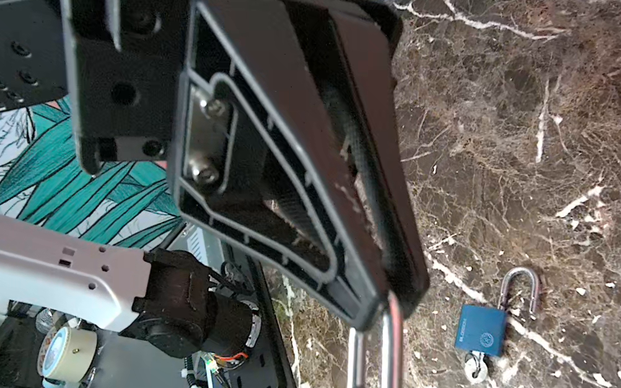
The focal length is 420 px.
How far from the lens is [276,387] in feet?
1.45

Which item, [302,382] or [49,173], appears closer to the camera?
[302,382]

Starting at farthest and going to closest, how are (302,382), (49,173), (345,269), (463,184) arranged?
1. (49,173)
2. (302,382)
3. (463,184)
4. (345,269)

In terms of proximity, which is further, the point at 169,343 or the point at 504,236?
the point at 169,343

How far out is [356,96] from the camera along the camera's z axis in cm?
11.1

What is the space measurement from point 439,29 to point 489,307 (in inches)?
13.84

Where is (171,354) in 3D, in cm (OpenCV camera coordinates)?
(-14.0, 15.8, 45.4)

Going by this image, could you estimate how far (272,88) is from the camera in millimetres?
101

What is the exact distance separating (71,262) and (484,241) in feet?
1.18

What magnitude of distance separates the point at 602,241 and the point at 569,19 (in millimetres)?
225

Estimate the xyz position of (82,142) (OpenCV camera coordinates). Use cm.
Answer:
(-6.4, -1.3, 13.8)

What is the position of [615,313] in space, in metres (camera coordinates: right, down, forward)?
(0.213, 0.077, 0.253)

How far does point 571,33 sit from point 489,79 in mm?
84

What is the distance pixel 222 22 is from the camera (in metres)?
0.10

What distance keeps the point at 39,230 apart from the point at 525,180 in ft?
1.38

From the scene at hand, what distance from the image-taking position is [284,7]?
0.12 metres

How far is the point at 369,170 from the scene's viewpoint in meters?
0.11

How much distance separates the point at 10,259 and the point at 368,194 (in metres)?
0.36

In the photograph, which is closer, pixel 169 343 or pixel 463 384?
pixel 463 384

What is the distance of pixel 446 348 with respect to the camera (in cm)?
33.3

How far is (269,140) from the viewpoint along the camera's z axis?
104mm

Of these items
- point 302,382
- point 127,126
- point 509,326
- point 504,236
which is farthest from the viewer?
point 302,382

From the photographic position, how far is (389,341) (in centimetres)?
8.9
